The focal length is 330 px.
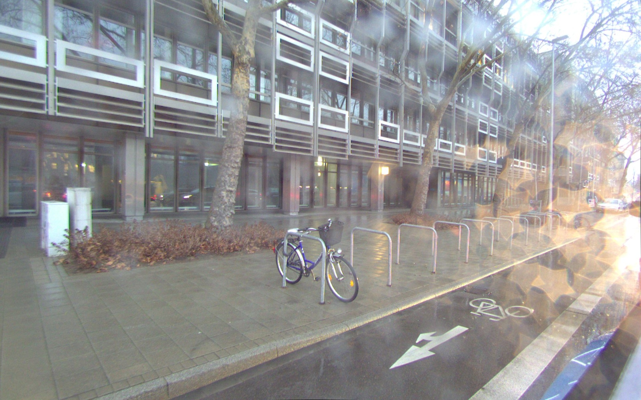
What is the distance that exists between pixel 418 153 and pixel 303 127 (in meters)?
10.3

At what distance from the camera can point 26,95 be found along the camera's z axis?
961 cm

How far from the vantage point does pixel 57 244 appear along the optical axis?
636 centimetres

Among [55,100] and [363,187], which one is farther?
[363,187]

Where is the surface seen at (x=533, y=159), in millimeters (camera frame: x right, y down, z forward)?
(27285, -4396, 41498)

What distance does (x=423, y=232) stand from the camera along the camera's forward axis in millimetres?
12088

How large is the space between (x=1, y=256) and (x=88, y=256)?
6.89 feet

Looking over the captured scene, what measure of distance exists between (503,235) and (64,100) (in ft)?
51.1

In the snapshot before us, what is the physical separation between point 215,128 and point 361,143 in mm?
8683

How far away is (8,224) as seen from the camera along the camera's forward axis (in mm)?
9802

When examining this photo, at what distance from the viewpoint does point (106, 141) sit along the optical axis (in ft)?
45.1

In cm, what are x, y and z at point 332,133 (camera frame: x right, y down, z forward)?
(83, -306, 1677)

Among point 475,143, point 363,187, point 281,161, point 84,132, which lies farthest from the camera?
point 475,143

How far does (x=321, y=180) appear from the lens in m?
24.6

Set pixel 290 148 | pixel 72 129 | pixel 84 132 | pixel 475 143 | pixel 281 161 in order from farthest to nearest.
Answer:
pixel 475 143, pixel 281 161, pixel 290 148, pixel 84 132, pixel 72 129

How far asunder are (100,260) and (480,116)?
31133 mm

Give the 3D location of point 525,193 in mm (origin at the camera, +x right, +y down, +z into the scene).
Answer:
(27303, -390, 43274)

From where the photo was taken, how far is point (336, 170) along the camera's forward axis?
76.2 feet

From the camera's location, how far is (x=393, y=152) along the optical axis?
22.3 metres

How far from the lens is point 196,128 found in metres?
13.1

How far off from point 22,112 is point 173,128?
13.2 ft

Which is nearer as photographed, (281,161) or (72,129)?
(72,129)

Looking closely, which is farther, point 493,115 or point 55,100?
point 493,115
